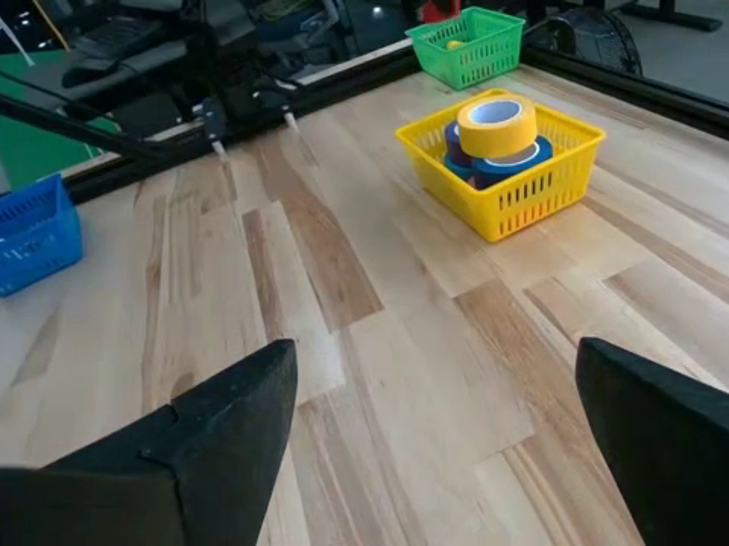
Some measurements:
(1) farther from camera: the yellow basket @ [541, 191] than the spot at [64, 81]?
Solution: No
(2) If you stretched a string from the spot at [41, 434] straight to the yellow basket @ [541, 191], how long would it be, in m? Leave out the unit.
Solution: 0.400
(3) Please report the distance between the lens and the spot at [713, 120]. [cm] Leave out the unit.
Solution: 39.8
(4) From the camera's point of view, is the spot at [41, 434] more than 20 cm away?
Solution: Yes
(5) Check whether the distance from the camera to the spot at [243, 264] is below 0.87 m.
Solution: Yes
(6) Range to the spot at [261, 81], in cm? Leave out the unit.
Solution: 71.0
